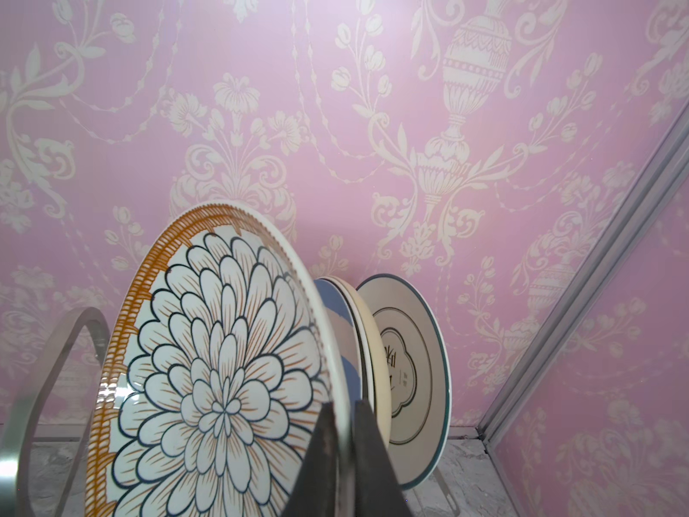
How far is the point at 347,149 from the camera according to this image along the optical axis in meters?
0.382

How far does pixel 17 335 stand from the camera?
0.464 meters

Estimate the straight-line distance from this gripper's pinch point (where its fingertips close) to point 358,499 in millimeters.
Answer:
36

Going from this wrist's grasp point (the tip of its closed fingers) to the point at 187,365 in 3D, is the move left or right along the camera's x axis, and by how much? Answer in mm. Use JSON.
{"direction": "left", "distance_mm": 94}

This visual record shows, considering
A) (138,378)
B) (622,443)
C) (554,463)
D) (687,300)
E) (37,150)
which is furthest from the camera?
(554,463)

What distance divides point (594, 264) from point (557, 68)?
0.316m

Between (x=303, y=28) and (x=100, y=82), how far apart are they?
0.234 m

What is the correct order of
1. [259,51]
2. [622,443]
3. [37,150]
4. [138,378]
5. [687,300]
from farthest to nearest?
[622,443] → [687,300] → [37,150] → [259,51] → [138,378]

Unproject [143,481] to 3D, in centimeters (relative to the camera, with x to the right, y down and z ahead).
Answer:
(-11.7, 12.0, 17.0)

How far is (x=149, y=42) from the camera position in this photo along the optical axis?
0.308m

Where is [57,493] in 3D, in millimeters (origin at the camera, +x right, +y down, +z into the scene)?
(-460, 352, 471)

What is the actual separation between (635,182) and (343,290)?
504 mm

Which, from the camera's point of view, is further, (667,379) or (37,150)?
(667,379)

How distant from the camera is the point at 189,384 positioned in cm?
17.6

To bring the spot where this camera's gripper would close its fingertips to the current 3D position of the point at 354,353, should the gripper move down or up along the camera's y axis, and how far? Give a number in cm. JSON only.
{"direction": "down", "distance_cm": 2.0}

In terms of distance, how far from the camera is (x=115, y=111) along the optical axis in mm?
335

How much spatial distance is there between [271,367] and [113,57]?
1.231 ft

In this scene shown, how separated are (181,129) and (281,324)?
0.324 m

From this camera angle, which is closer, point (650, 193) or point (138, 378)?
point (138, 378)

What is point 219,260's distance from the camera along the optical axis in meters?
0.160

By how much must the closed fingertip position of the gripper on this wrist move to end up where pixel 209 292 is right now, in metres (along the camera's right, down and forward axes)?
(-0.076, -0.030, 0.071)

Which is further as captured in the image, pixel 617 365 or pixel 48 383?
pixel 617 365

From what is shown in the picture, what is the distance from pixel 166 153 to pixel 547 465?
33.00 inches

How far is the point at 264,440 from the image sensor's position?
0.141 m

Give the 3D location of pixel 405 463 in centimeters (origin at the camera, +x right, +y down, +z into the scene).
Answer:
(5.6, 17.7, 27.3)

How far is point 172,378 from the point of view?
181mm

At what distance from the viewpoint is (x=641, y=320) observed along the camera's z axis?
45.4 cm
